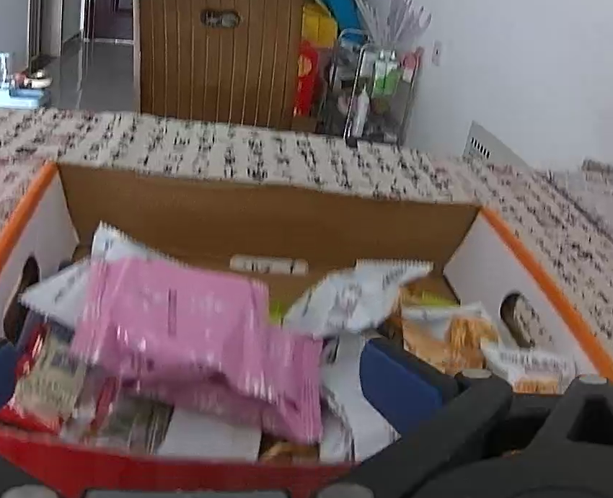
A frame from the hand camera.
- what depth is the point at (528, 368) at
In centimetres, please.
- 26.6 cm
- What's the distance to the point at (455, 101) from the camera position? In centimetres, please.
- 173.5 cm
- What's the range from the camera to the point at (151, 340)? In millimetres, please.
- 213 mm
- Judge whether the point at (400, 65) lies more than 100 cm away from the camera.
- yes
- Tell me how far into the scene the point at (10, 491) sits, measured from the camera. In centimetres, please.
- 5.6 cm
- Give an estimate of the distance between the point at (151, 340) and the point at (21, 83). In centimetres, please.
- 281.5 cm
